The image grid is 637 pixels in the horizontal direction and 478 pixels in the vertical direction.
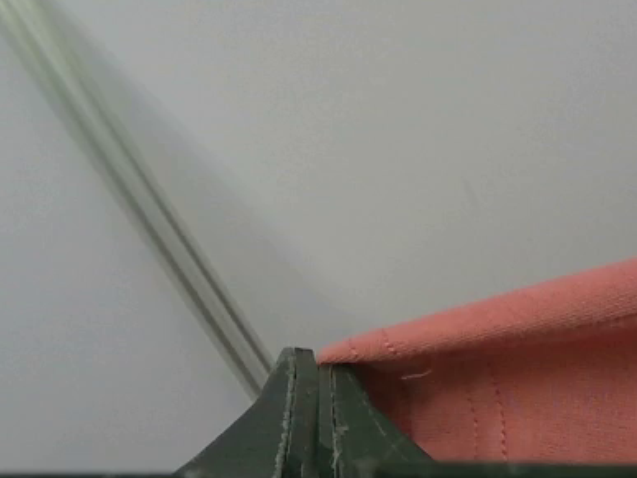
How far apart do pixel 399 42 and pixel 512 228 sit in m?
0.16

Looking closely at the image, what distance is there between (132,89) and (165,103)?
0.116 ft

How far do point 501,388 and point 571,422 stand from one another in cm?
2.1

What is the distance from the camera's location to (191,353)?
60.8cm

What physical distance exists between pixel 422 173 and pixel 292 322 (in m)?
0.19

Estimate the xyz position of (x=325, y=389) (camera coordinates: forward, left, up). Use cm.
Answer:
(11.7, -0.1, -2.8)

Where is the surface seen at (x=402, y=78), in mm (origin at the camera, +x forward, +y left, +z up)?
(493, -63, 119)

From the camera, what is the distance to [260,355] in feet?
2.06

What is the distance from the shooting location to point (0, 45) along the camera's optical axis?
572 millimetres

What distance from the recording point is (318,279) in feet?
1.91

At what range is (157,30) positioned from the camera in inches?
22.24

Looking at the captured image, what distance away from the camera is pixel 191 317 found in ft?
2.03

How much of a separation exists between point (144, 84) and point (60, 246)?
16.1 centimetres

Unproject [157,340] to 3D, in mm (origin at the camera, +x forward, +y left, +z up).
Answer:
(589, 147, -93)

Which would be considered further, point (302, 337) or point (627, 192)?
point (302, 337)

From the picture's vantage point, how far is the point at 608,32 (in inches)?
16.84

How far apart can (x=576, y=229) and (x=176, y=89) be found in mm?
352

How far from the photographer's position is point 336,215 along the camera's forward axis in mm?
553

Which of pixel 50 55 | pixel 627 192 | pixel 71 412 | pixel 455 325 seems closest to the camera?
pixel 455 325

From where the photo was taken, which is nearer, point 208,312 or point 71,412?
point 71,412

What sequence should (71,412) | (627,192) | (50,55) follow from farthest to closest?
(50,55)
(71,412)
(627,192)

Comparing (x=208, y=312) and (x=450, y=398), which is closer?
(x=450, y=398)

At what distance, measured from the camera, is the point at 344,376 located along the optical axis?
0.410 feet
